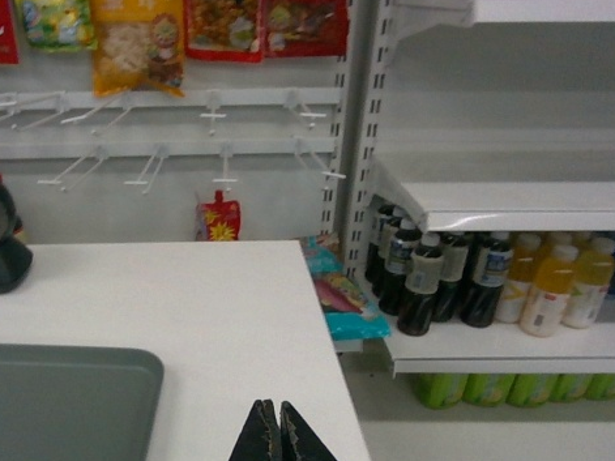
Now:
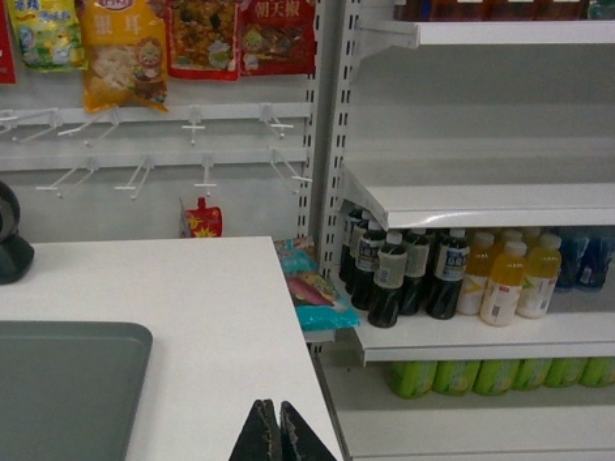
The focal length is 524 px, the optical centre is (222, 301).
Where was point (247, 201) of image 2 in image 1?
[268, 195]
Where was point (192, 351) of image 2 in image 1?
[211, 385]
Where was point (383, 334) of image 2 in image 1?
[413, 344]
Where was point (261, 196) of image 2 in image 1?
[283, 189]
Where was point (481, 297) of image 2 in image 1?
[522, 304]
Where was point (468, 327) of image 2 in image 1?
[506, 336]
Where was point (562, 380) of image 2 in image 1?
[604, 392]
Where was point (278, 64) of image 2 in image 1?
[307, 45]
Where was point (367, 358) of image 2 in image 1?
[396, 370]
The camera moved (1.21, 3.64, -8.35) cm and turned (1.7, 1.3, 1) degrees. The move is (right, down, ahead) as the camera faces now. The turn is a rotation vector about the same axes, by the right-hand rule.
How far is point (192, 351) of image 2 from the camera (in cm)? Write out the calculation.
Same point in image 1: (211, 385)
Lens distortion: small
Without the rotation = (211, 385) rotated by (-1.7, -1.3, -1) degrees = (201, 401)
Shift in y = 401 - 351 = 50 px
Pixels from centre = 401 - 301 = 100 px
Depth = (focal length * move down - pixels from centre * move ahead) / shift = (524 * 3.64 - 100 * (-8.35)) / 50 = (1907.36 - (-835)) / 50 = 2742.36 / 50 = 54.8 cm
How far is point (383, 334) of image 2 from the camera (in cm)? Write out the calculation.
Same point in image 1: (413, 344)
Lens distortion: small
Without the rotation = (413, 344) rotated by (-1.7, -1.3, -1) degrees = (401, 356)
Shift in y = 356 - 334 = 22 px
Pixels from centre = 356 - 301 = 55 px
Depth = (focal length * move down - pixels from centre * move ahead) / shift = (524 * 3.64 - 55 * (-8.35)) / 22 = (1907.36 - (-459.25)) / 22 = 2366.61 / 22 = 107.6 cm
